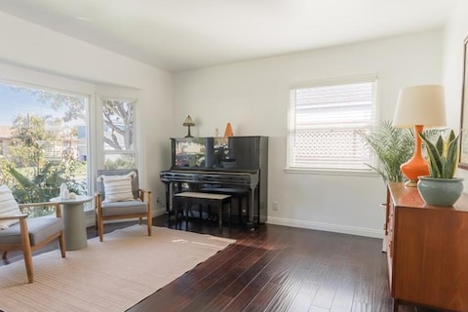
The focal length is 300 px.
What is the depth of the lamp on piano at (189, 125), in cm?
510.5
